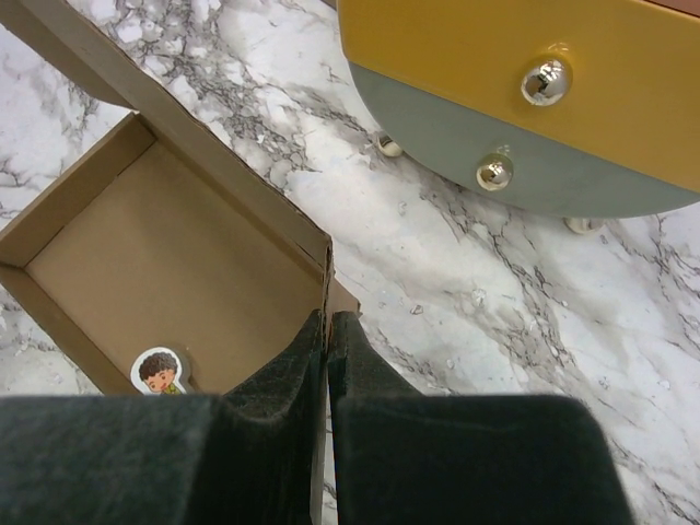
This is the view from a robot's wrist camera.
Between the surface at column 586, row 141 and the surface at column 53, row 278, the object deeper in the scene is the surface at column 53, row 278.
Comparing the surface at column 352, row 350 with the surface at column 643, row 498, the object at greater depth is the surface at column 643, row 498.
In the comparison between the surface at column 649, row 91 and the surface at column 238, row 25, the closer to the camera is the surface at column 649, row 91.
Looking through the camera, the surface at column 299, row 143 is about 345 mm away.
